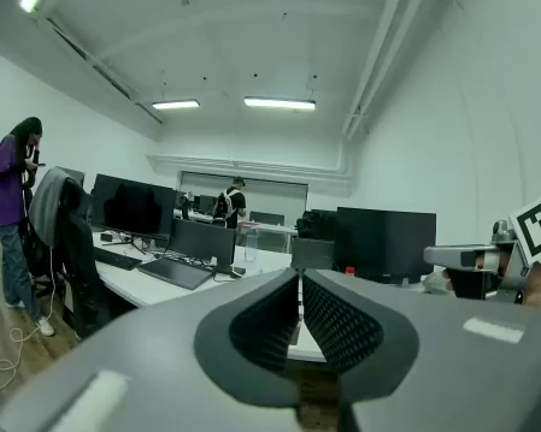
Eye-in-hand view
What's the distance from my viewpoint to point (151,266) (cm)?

Around 92.4 cm

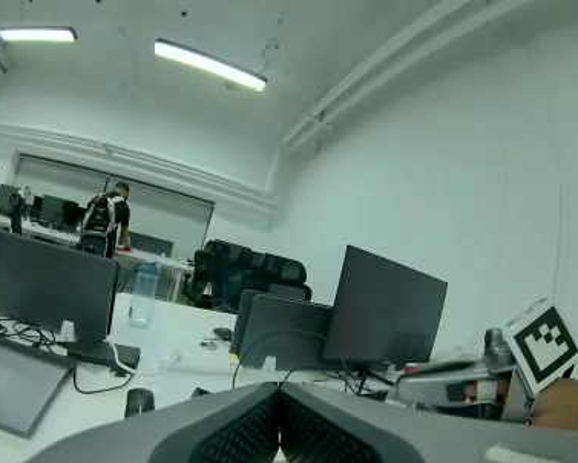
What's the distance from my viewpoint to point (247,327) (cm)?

Around 63.9 cm

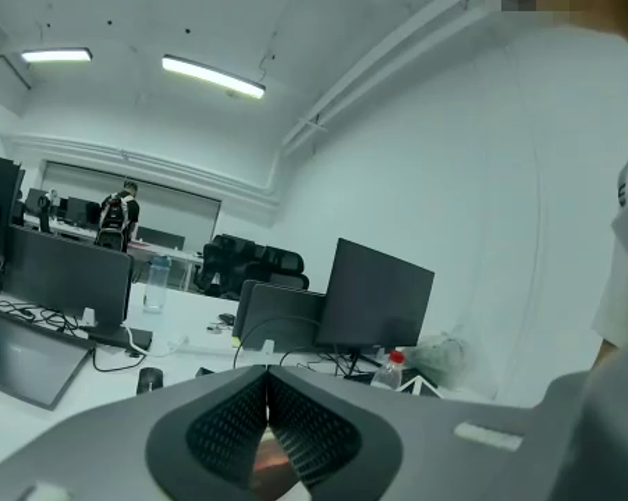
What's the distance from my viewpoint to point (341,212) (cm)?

Around 222.9 cm

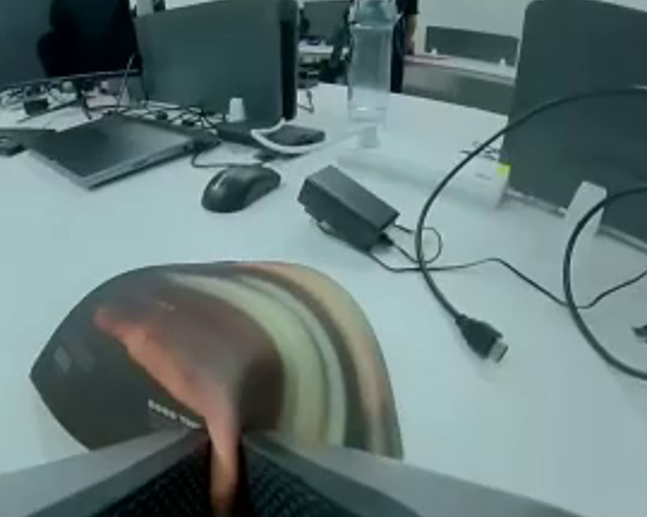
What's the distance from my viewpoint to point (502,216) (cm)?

Around 43.6 cm

